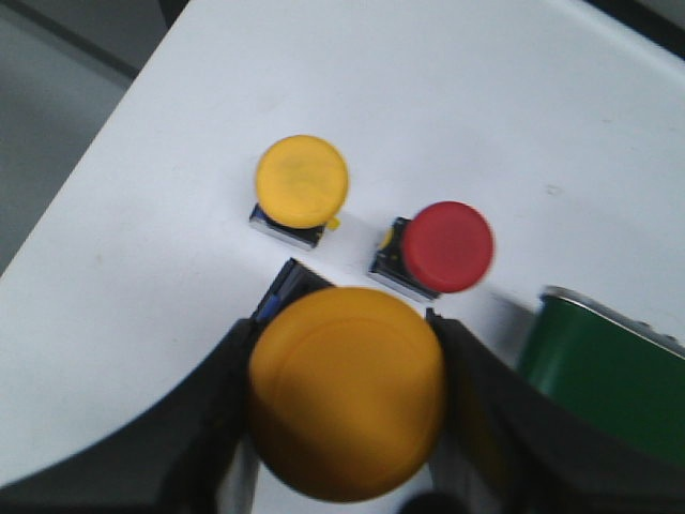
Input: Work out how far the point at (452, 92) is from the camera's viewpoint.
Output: I'd say 306 mm.
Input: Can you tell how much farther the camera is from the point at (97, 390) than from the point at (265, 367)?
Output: Around 155 mm, I think.
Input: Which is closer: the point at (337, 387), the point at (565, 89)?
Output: I'd say the point at (337, 387).
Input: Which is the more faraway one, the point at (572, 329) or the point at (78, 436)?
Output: The point at (78, 436).
